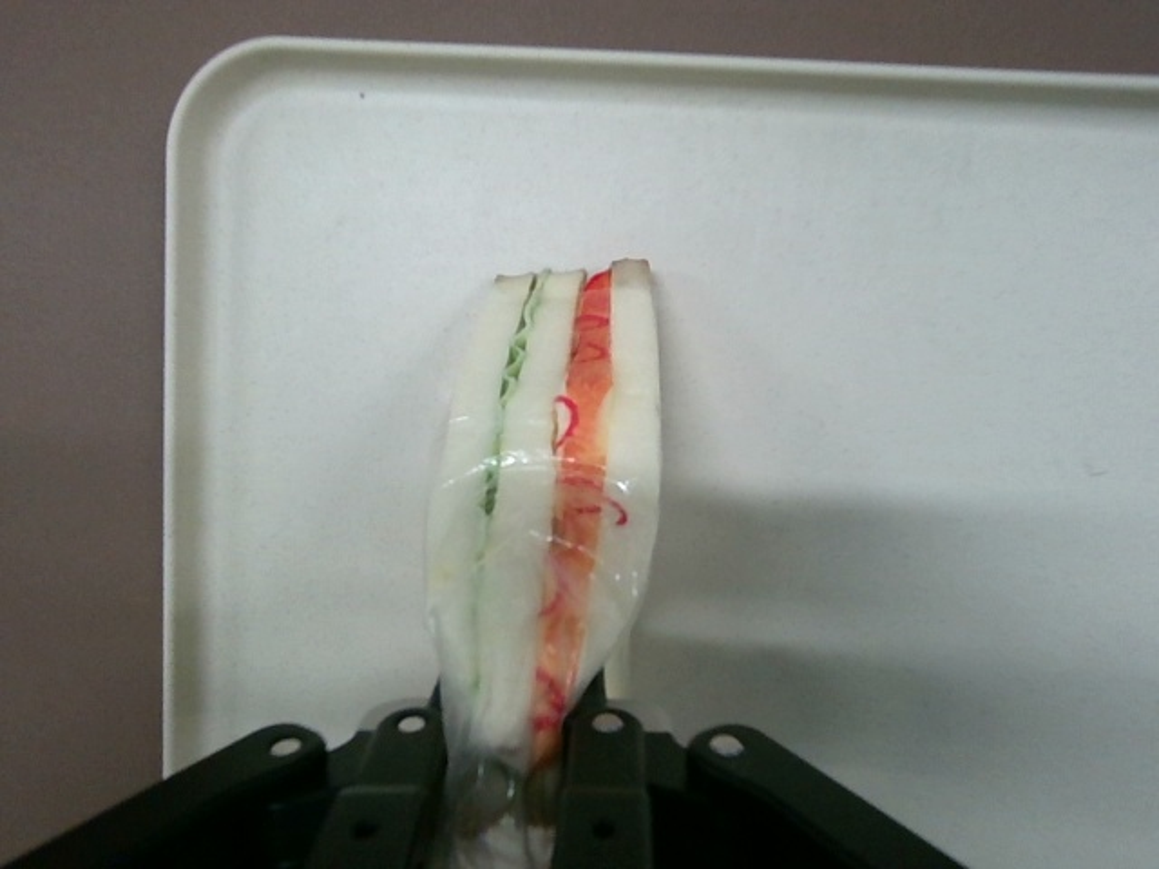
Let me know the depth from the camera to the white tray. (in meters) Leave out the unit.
0.212
